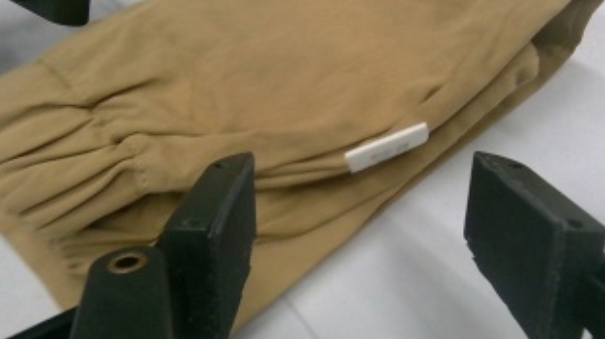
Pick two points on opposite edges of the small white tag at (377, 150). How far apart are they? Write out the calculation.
True span ≈ 2.7 cm
Endpoints: (348, 162), (428, 129)
Span in pixels = √((428 − 348)² + (162 − 129)²) = 87 px
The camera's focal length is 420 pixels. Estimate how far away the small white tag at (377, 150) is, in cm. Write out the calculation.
Depth = focal length × true span ÷ span in pixels = 420 × 2.7 ÷ 87 = 13.0 cm
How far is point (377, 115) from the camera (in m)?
0.143
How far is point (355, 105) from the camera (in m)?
0.149
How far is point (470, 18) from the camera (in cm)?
15.7
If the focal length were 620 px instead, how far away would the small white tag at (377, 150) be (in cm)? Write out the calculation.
Depth = focal length × true span ÷ span in pixels = 620 × 2.7 ÷ 87 = 19.2 cm
